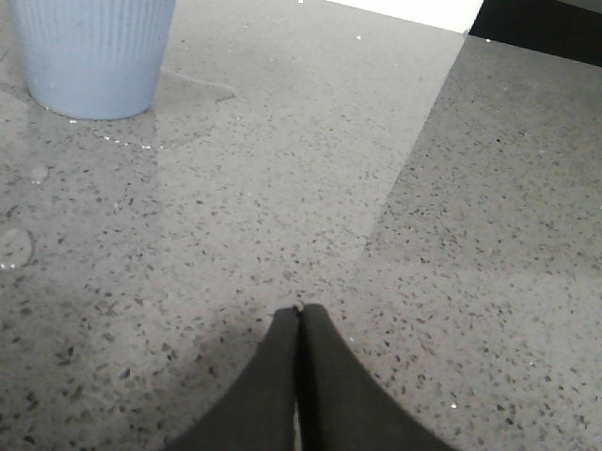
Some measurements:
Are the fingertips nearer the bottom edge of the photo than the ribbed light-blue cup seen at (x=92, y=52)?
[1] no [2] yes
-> 2
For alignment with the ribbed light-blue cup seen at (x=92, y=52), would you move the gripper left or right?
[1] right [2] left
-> 2
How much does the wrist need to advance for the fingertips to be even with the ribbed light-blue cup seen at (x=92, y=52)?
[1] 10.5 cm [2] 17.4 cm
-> 1
